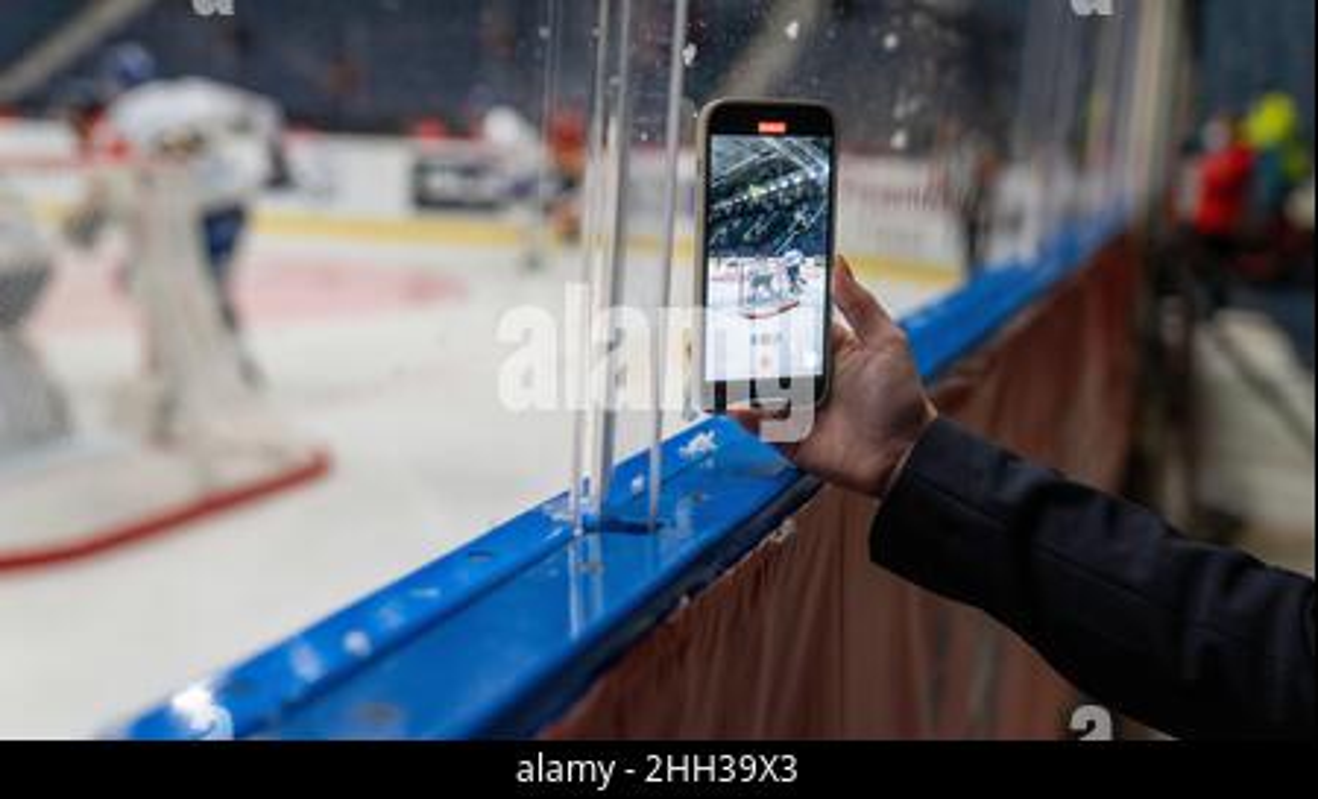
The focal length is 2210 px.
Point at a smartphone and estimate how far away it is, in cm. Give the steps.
Position in the image: (765, 253)
Edges: (762, 408), (768, 100)
Apparent span = √((768 - 762)² + (408 - 100)²) = 308 px
Real span ≈ 14.8 cm
Depth = focal length · real span / apparent span = 2210 · 14.8 / 308 = 106.2 cm
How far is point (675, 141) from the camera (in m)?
1.088
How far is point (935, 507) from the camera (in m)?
1.037
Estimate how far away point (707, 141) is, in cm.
104.3
